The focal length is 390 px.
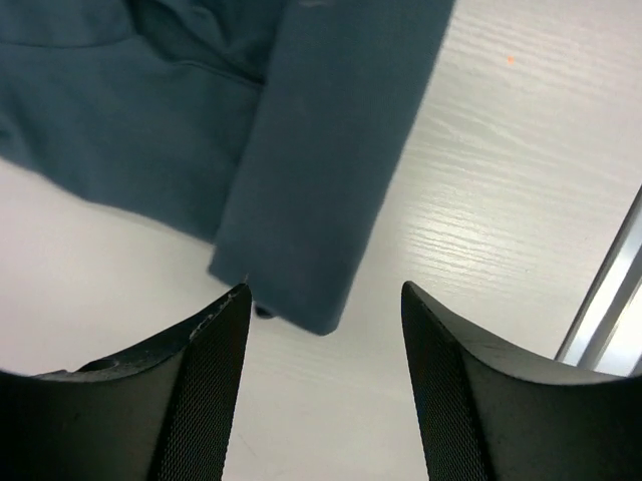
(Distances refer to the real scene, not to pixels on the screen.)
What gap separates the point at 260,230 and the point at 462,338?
4.76 inches

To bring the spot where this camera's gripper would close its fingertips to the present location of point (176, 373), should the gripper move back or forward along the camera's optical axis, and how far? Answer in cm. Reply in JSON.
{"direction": "back", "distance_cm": 7.2}

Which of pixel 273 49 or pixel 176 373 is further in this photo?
pixel 273 49

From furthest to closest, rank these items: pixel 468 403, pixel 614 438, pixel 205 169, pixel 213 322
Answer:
1. pixel 205 169
2. pixel 213 322
3. pixel 468 403
4. pixel 614 438

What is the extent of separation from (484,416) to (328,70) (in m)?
0.14

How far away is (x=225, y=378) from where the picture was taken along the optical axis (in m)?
0.11

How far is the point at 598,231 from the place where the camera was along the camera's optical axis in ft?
0.65

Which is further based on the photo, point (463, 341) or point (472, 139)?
point (472, 139)

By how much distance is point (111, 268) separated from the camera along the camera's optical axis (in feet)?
0.74

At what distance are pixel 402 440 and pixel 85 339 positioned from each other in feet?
0.68

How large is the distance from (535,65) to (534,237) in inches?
3.27

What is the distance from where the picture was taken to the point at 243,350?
5.40 inches

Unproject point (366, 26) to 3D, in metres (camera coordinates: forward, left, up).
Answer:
(0.158, -0.016, 0.087)

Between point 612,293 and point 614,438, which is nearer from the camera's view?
point 614,438

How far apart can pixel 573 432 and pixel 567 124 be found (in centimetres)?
17.7

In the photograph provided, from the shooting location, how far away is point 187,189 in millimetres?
208

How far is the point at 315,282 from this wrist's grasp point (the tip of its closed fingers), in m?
0.04

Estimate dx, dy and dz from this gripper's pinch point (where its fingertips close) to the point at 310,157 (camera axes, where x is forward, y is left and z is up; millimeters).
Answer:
(27, 6, 56)

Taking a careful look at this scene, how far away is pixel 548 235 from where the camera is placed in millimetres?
201

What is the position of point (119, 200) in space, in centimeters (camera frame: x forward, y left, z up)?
(21.2, 11.2, 2.2)

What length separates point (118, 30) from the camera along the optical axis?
183mm

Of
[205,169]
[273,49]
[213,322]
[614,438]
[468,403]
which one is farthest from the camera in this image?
[205,169]

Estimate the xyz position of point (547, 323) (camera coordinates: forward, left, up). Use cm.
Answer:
(21.5, -12.2, -4.5)

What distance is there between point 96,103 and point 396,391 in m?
0.23

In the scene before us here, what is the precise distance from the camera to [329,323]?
0.20m

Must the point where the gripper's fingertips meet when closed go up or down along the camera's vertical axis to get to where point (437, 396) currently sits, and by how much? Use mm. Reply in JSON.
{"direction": "down", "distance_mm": 21}

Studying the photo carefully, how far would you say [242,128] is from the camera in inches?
7.64
